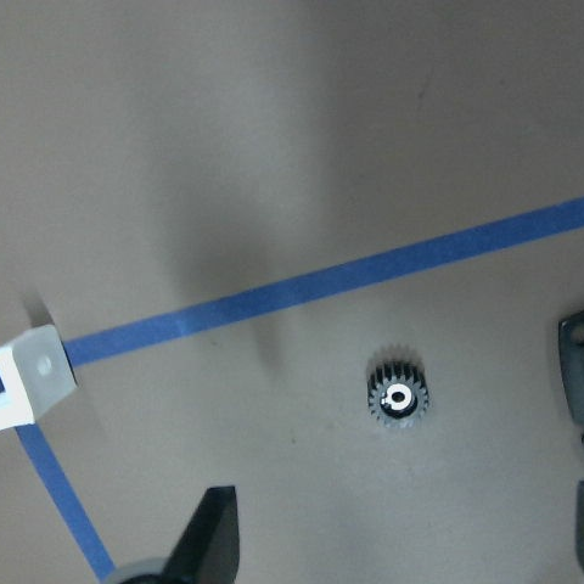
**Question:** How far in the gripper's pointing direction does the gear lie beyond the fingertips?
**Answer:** 46 mm or so.

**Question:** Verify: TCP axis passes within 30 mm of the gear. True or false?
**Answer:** true

